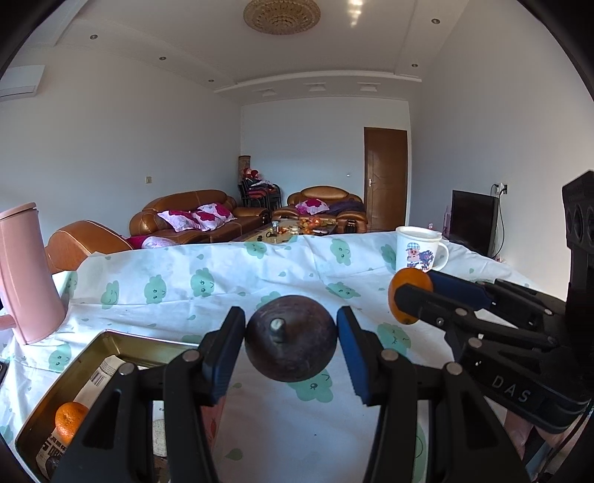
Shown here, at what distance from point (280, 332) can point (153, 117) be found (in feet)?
11.059

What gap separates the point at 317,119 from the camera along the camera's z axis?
3935 mm

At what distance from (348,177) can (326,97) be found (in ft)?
5.767

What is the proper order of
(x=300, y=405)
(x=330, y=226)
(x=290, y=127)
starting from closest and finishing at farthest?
(x=300, y=405) → (x=330, y=226) → (x=290, y=127)

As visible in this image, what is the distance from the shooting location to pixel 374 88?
313.6cm

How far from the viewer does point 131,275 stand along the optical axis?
13.74 inches

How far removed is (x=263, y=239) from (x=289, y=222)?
0.702 meters

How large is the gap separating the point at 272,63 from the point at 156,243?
325.1 centimetres

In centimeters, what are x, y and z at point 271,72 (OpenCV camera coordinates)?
(-31.6, -305.7, 291.5)

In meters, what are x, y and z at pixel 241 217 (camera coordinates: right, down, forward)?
(-0.761, -0.574, 3.428)

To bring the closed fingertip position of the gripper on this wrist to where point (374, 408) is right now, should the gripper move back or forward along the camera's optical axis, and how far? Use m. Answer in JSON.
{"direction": "forward", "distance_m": 0.028}

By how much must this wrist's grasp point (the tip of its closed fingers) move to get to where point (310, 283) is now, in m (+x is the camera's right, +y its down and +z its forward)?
(0.037, 0.019, 0.281)

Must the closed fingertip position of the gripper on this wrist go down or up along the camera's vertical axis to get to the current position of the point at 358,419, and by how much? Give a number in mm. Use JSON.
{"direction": "down", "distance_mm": 107}

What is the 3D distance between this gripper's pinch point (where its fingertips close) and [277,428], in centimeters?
11.0

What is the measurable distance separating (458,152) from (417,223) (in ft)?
6.078

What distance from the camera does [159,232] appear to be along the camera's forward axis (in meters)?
2.133

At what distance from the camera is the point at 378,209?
13.627ft

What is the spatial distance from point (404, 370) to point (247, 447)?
0.475 feet

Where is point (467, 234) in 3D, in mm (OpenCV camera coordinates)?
(1464, -163, 1457)

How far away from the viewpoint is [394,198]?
4.020m

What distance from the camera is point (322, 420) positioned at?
15.4 cm

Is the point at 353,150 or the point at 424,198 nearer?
the point at 424,198

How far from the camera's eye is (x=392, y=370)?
6.7cm

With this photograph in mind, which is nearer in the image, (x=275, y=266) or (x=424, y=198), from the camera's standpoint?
(x=275, y=266)

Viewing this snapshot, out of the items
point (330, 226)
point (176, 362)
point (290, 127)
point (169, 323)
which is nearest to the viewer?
point (176, 362)

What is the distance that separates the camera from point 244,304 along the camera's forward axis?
34.5 cm

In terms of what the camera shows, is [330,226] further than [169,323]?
Yes
